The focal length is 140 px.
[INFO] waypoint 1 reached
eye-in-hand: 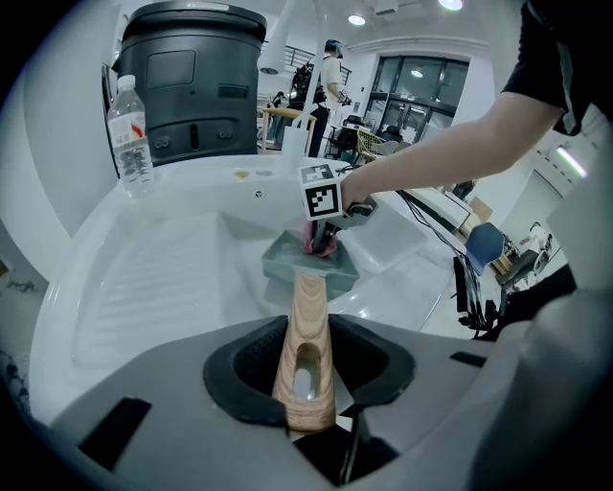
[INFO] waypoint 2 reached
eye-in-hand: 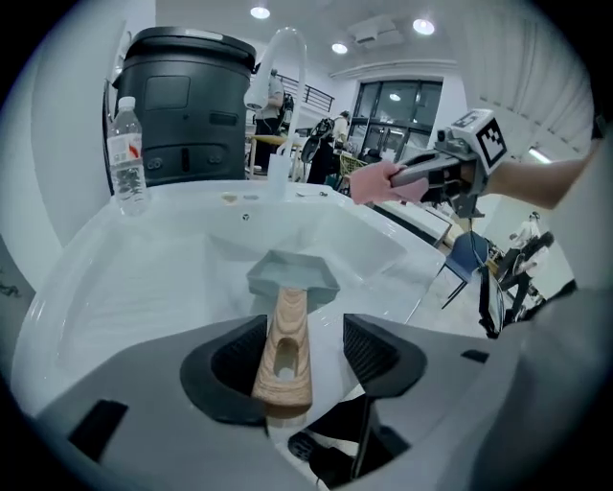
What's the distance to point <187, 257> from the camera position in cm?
Approx. 20.7 cm.
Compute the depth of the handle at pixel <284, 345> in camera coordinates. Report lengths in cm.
Approx. 8.6 cm.
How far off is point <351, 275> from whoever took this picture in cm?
Approx. 40.2 cm.
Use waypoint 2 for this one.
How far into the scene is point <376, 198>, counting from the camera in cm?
Approx. 20.4 cm.
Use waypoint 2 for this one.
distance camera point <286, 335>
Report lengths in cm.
Approx. 8.8 cm.
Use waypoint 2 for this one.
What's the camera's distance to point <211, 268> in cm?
Approx. 22.7 cm.
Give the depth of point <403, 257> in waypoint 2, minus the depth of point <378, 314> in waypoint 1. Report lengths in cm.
15.2 cm.
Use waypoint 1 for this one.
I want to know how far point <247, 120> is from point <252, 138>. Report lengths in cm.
Approx. 8.0 cm.
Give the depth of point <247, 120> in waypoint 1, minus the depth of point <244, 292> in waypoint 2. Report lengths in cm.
16.7 cm.
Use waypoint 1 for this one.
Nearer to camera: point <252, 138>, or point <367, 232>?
Point <367, 232>.
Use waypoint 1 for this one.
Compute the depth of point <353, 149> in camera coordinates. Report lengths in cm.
Approx. 260.5 cm.
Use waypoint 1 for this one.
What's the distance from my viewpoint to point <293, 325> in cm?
Approx. 9.4 cm.
